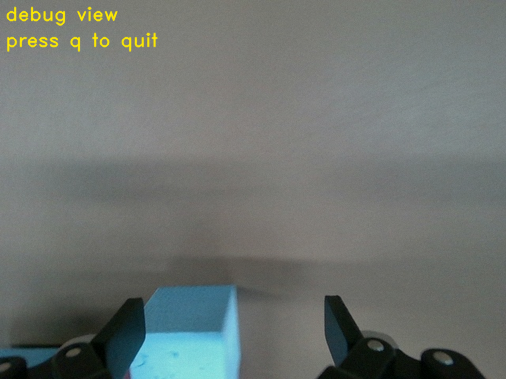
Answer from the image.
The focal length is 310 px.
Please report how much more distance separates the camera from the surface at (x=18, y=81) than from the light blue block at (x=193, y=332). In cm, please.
4.6 centimetres.

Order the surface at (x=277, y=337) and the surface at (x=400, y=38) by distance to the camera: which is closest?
The surface at (x=400, y=38).

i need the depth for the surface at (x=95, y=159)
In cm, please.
22.2 centimetres.

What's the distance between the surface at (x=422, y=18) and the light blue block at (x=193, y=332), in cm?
24.2 centimetres.

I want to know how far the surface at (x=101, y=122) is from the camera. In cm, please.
21.8 centimetres.

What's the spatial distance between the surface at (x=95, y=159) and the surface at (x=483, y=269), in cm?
29.4 centimetres.

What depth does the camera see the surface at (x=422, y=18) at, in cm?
19.8 centimetres.

